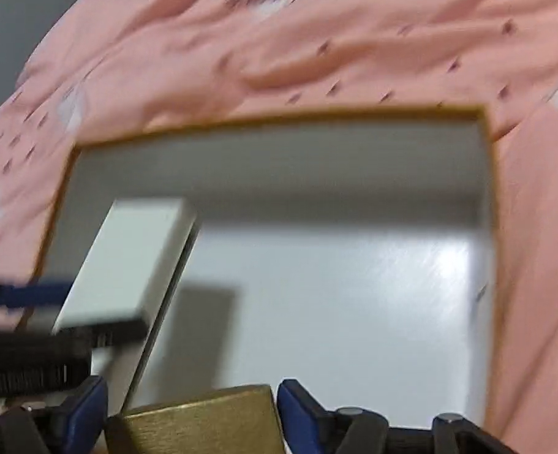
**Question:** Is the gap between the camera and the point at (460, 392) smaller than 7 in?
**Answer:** No.

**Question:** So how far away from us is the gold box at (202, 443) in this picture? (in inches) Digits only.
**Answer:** 4.5

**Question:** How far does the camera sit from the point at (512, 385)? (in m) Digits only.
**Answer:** 0.222

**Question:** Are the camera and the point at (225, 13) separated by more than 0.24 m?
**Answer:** Yes.

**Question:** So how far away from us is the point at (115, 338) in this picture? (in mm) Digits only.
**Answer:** 221

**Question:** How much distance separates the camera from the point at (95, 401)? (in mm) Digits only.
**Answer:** 108

